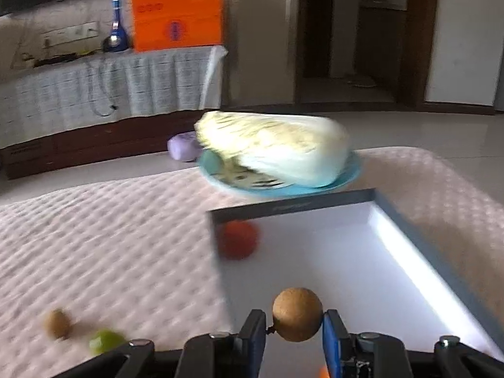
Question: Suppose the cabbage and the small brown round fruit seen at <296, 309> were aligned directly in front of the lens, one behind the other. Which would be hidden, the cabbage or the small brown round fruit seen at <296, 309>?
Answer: The cabbage

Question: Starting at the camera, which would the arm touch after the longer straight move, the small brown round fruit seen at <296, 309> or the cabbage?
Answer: The cabbage

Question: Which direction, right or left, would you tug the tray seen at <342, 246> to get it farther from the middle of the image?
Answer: Right

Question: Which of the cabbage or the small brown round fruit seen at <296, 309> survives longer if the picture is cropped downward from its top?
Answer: The small brown round fruit

